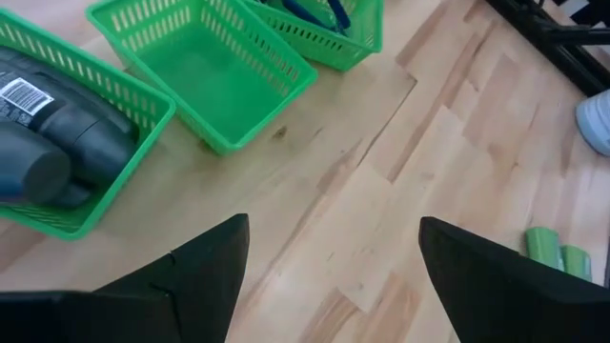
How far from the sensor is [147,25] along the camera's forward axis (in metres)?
0.267

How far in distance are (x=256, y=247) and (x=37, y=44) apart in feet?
0.707

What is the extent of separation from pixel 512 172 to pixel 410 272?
0.736 ft

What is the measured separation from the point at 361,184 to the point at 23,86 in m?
0.273

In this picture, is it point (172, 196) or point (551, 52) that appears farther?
point (551, 52)

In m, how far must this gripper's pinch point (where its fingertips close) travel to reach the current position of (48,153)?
0.162

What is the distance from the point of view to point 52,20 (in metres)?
0.264

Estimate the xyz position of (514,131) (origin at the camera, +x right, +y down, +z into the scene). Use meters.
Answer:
(0.298, -0.062, 0.442)

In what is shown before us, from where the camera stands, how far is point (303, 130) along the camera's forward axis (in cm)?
32.0

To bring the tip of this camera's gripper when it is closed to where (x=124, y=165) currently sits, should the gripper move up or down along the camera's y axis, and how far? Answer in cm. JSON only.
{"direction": "up", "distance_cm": 2.5}

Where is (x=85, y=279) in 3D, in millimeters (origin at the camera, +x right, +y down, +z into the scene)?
(-157, 74, 216)

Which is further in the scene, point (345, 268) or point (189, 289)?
point (345, 268)

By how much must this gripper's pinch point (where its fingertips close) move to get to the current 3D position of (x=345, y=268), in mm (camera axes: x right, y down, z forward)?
(25, 68, 177)

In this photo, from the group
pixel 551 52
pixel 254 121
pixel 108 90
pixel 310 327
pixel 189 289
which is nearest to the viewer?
pixel 189 289

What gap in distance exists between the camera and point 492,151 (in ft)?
1.350

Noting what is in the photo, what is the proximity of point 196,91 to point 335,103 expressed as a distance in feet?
0.483

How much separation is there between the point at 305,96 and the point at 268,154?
0.083 meters

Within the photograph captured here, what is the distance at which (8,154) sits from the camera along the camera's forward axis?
15.3 cm

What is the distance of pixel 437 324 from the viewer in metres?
0.300

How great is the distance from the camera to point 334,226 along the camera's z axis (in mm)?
296

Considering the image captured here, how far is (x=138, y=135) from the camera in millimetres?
244

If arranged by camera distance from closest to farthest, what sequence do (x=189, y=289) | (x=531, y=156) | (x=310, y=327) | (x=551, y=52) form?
(x=189, y=289) → (x=310, y=327) → (x=531, y=156) → (x=551, y=52)

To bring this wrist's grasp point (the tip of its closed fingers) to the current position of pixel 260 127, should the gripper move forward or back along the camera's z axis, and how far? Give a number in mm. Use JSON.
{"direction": "forward", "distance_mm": 131}

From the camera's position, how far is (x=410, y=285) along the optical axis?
0.997ft

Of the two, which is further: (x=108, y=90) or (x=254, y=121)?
(x=254, y=121)

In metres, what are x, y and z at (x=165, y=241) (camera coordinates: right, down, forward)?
(-0.112, 0.053, 0.242)

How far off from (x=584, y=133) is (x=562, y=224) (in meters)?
0.190
